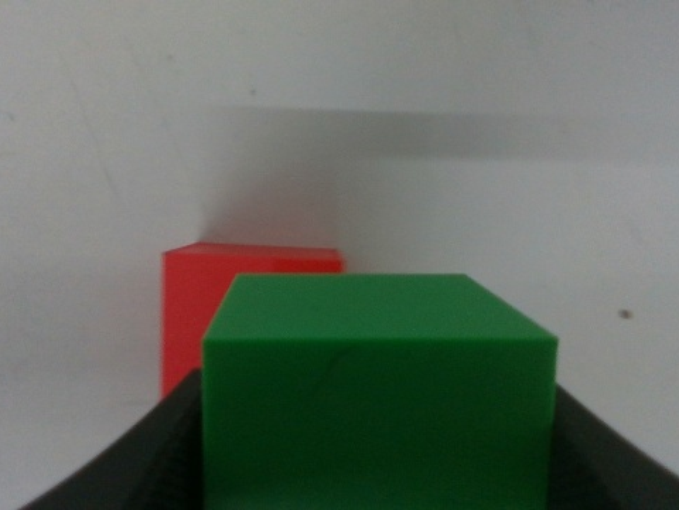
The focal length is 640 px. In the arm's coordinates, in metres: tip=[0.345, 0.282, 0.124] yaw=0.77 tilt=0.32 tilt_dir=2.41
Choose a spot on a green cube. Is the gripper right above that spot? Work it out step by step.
Green cube: pixel (376, 386)
Going straight down, the gripper lands at: (361, 424)
Gap right in the picture ≈ 0.001 m
Gap up in the picture ≈ 0.013 m
Picture right, in the arm's axes = (cos(yaw), sin(yaw)) = (cos(0.77), sin(0.77)) = (0.718, 0.696)
Picture up, in the arm's axes = (-sin(yaw), cos(yaw)) = (-0.696, 0.718)
Move = gap right × picture right + gap up × picture up = 0.001 × (0.718, 0.696) + 0.013 × (-0.696, 0.718) = (-0.008, 0.010) m
New position = tip + move = (0.345, 0.282) + (-0.008, 0.010) = (0.337, 0.292) m
Distance to move = √((-0.008)² + 0.010²) = 0.013 m
Lined up (within 0.02 m)? 0.013 < 0.02, so yes
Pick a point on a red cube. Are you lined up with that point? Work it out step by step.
Red cube: pixel (188, 309)
Going straight down, the gripper lands at: (361, 424)
Gap right in the picture ≈ -0.050 m
Gap up in the picture ≈ 0.012 m
Picture right, in the arm's axes = (cos(yaw), sin(yaw)) = (cos(0.77), sin(0.77)) = (0.718, 0.696)
Picture up, in the arm's axes = (-sin(yaw), cos(yaw)) = (-0.696, 0.718)
Move = gap right × picture right + gap up × picture up = -0.050 × (0.718, 0.696) + 0.012 × (-0.696, 0.718) = (-0.044, -0.026) m
New position = tip + move = (0.345, 0.282) + (-0.044, -0.026) = (0.301, 0.256) m
Distance to move = √((-0.044)² + (-0.026)²) = 0.051 m
Lined up (within 0.02 m)? 0.051 ≥ 0.02, so no
